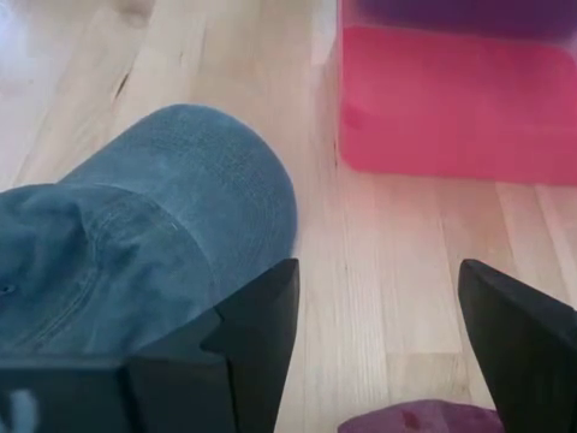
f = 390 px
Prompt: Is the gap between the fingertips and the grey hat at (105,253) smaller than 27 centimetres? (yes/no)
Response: Yes

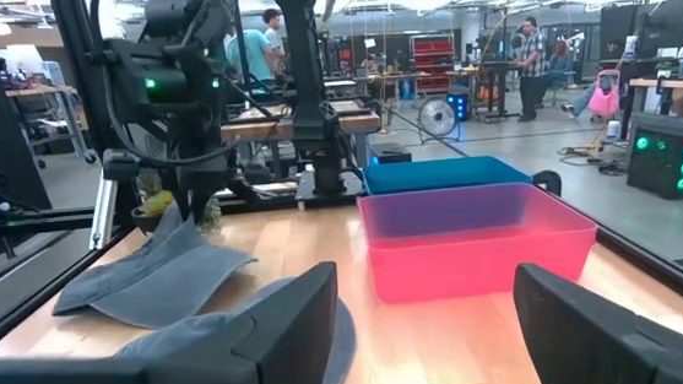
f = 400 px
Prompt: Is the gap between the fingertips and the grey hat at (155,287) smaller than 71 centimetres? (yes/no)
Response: Yes

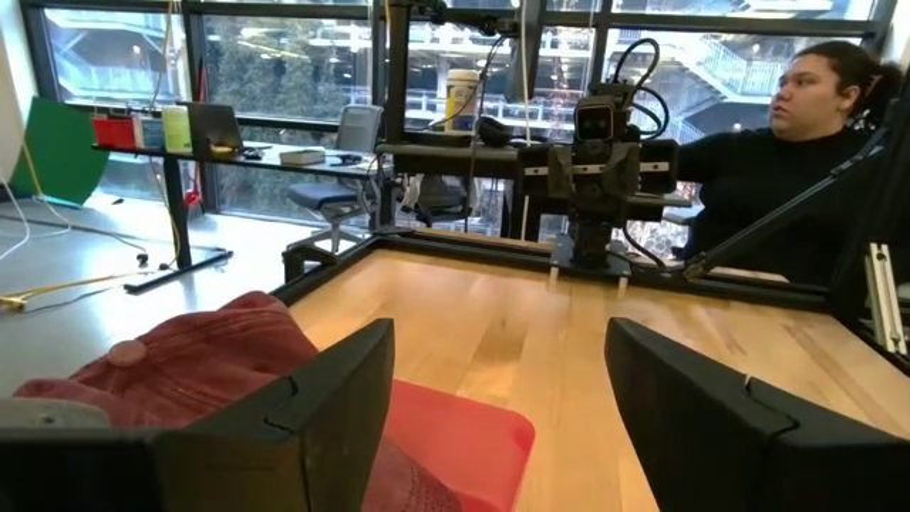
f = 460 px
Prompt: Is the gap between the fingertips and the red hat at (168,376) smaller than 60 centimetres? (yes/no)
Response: Yes

